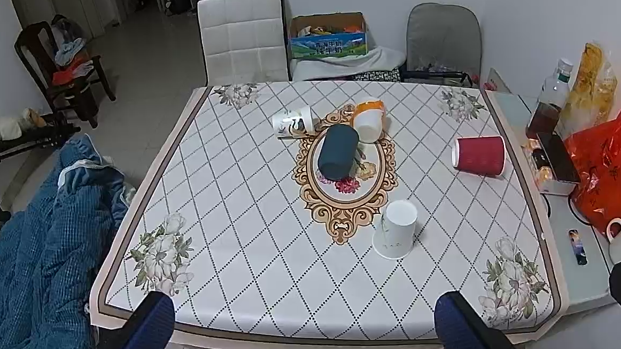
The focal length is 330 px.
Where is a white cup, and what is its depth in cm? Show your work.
Position in the image: (395, 230)
Endpoints: (380, 223), (414, 235)
Size in the image = sqrt((414 - 380)^2 + (235 - 223)^2) = 36 px
True size ≈ 5.7 cm
Distance from the camera = focal length * true size / size in the image = 330 * 5.7 / 36 = 52.2 cm
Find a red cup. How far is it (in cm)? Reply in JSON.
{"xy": [479, 155], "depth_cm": 60.1}
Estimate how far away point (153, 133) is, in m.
2.015
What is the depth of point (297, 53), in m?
1.365
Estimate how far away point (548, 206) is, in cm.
57.8
